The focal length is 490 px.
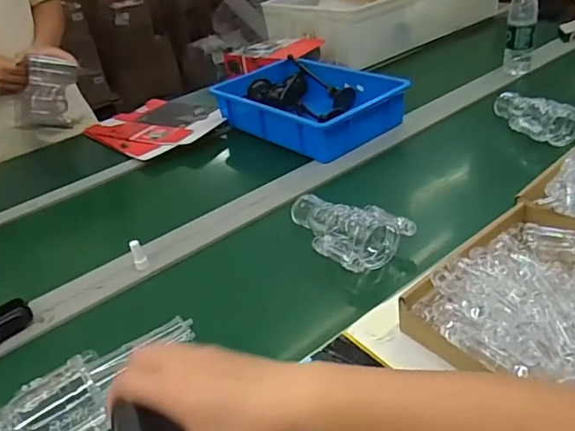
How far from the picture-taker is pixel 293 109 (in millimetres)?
1309

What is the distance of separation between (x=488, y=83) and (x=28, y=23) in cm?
120.0

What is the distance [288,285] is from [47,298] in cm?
36.2

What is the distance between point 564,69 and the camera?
125.6 centimetres

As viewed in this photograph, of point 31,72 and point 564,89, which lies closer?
point 31,72

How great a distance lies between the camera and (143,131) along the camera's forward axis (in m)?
1.227

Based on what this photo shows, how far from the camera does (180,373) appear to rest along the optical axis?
0.340 metres

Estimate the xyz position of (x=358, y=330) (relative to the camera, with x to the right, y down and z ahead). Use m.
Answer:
(0.088, 0.142, 0.607)

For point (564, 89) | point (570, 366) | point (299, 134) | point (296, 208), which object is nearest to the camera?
point (570, 366)

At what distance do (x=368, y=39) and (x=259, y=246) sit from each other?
849 mm

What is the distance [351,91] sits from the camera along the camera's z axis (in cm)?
117.5

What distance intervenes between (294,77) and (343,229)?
2.197 feet

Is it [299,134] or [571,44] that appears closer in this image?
[299,134]

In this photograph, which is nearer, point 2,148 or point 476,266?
point 476,266

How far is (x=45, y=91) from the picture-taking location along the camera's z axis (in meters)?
1.076

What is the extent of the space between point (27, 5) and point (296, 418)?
130.9 cm

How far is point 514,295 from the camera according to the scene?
53.2cm

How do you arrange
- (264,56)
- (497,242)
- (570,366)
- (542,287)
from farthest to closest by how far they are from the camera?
(264,56), (497,242), (542,287), (570,366)

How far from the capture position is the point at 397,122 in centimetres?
111.3

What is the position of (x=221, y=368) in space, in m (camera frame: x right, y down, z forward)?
(-0.046, 0.106, 0.342)

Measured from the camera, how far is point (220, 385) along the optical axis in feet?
1.100

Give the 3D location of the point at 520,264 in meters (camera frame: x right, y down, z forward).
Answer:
(0.281, 0.059, 0.593)

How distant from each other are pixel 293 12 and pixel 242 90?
19.14 inches
